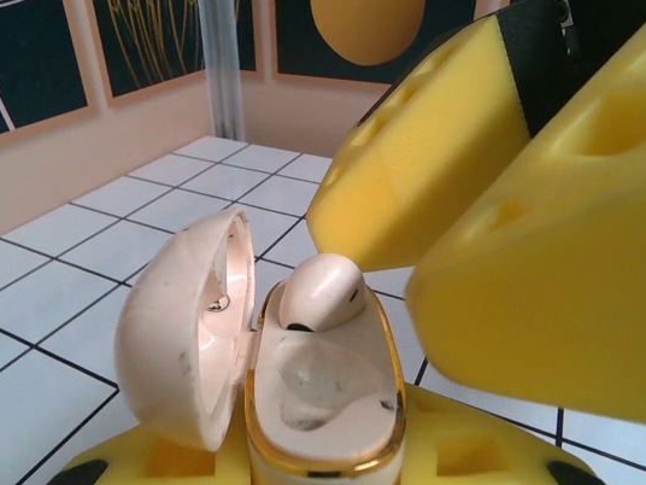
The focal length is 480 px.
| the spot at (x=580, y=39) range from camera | 11 centimeters. |
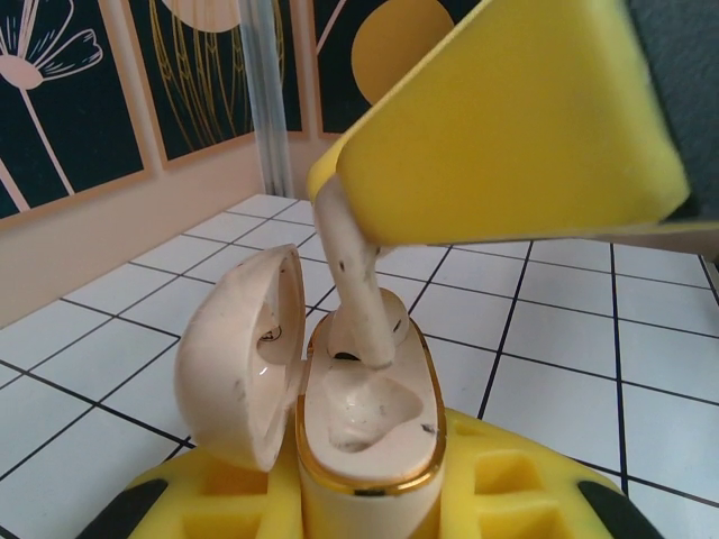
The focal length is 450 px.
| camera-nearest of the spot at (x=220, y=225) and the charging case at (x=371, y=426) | The charging case at (x=371, y=426). |
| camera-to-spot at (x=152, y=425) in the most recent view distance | 35 centimeters. |
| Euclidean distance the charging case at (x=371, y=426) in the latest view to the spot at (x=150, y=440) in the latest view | 34 centimeters. |
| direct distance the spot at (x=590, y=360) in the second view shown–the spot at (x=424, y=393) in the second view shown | 39 centimeters. |
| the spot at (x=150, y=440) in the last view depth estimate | 34 centimeters. |
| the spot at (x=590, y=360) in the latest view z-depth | 40 centimeters. |
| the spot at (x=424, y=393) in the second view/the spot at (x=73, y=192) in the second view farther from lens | The spot at (x=73, y=192) in the second view. |
